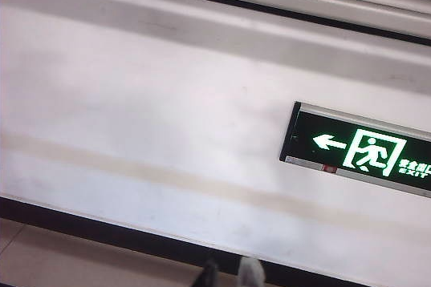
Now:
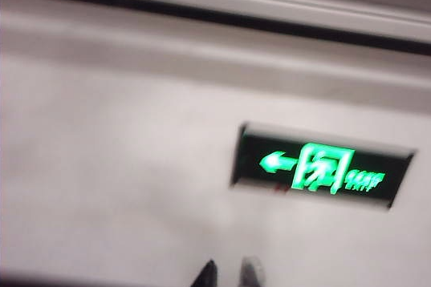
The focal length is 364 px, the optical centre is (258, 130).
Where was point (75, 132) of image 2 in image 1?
[139, 98]
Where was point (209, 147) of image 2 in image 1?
[262, 123]
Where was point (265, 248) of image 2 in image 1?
[307, 223]
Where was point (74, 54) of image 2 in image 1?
[141, 24]
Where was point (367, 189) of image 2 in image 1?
[418, 178]
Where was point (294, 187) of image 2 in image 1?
[342, 169]
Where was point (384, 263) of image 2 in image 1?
[426, 251]
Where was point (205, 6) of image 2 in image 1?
[284, 7]
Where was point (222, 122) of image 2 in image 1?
[277, 100]
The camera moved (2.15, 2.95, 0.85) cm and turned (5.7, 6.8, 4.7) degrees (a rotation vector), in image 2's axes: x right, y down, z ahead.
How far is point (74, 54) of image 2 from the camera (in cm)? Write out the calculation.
Match in image 1: (141, 24)
Lens distortion: small
Without the rotation = (141, 24) rotated by (-5.7, -6.8, -4.7) degrees = (87, 70)
Parallax in y = 70 - 54 = 16 px
Pixels from centre = 70 - 130 = -60 px
Depth = (focal length × move down - pixels from centre × move ahead) / parallax = (364 × 2.95 - (-60) × 0.85) / 16 = (1073.8 - (-51)) / 16 = 1124.8 / 16 = 70.3 cm
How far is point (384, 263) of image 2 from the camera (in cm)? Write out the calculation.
Match in image 1: (426, 251)
Lens distortion: small
Without the rotation = (426, 251) rotated by (-5.7, -6.8, -4.7) degrees = (392, 273)
Parallax in y = 273 - 263 = 10 px
Pixels from centre = 273 - 130 = 143 px
Depth = (focal length × move down - pixels from centre × move ahead) / parallax = (364 × 2.95 - 143 × 0.85) / 10 = (1073.8 - 121.55) / 10 = 952.25 / 10 = 95.2 cm
